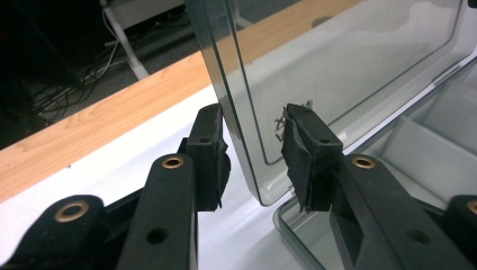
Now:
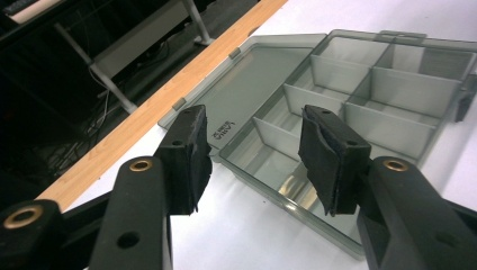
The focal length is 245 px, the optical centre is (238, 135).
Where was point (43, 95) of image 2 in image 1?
[45, 26]
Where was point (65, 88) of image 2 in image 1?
[72, 25]
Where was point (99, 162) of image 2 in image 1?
[79, 136]
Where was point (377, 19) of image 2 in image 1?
out of view
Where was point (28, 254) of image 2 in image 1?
on the gripper
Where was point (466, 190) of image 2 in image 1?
out of view
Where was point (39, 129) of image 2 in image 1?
[33, 62]
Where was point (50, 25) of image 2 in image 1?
out of view
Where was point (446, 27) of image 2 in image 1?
out of view
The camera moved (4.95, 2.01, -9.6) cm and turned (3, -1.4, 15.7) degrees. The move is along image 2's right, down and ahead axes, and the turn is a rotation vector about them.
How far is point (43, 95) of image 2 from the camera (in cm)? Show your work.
Same point in image 1: (45, 26)
Lens distortion: small
Corrected for the turn = (45, 26) rotated by (-3, 1.4, -15.7) degrees = (38, 96)
Shift in x = 38 - 43 = -5 px, too small to triangulate
Depth ≈ 153.0 cm
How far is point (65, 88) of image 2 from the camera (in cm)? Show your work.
Same point in image 1: (72, 25)
Lens distortion: small
Corrected for the turn = (72, 25) rotated by (-3, 1.4, -15.7) degrees = (62, 88)
Shift in x = 62 - 65 = -3 px, too small to triangulate
Depth ≈ 162.4 cm
